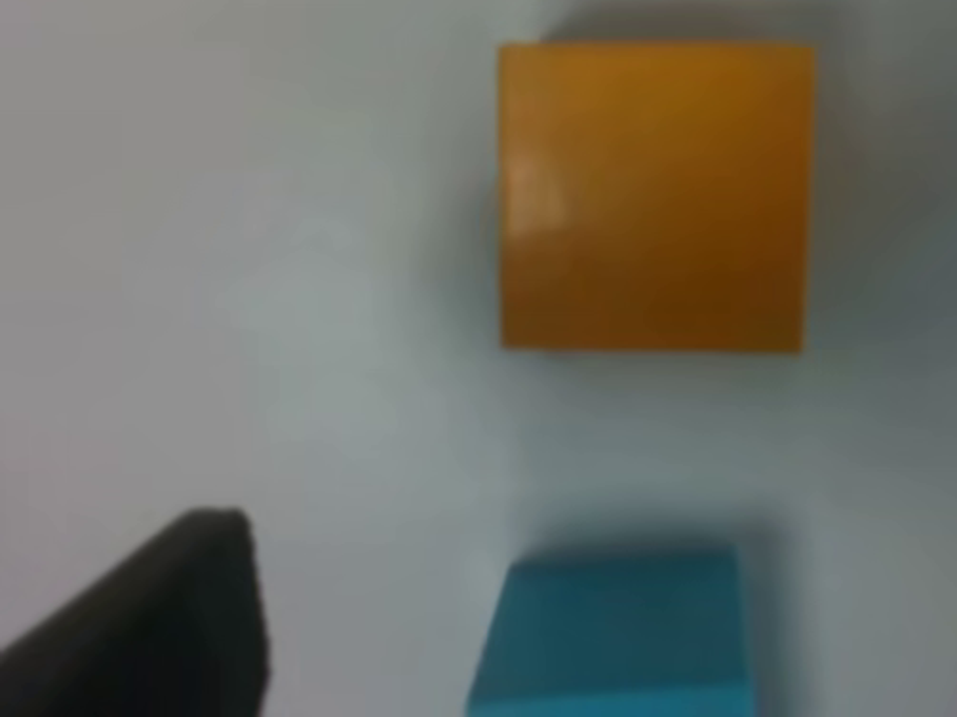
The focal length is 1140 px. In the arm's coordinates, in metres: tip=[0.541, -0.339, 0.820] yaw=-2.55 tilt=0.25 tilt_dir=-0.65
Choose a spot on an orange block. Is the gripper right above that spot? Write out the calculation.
Orange block: at (657, 160)
Where the gripper would land: (669, 366)
Gap right in the image ≈ 0.000 m
Gap up in the image ≈ 0.039 m
Image right, in the arm's axes = (cos(yaw), sin(yaw)) = (cos(-2.55), sin(-2.55)) = (-0.830, -0.558)
Image up, in the arm's axes = (-sin(yaw), cos(yaw)) = (0.558, -0.830)
Move = gap right × image right + gap up × image up = 0.000 × (-0.830, -0.558) + 0.039 × (0.558, -0.830) = (0.022, -0.032) m
Goal = tip + move = (0.541, -0.339) + (0.022, -0.032) = (0.563, -0.371) m
Distance to move = √(0.022² + (-0.032)²) = 0.039 m
Lined up (within 0.02 m)? 0.039 ≥ 0.02, so no
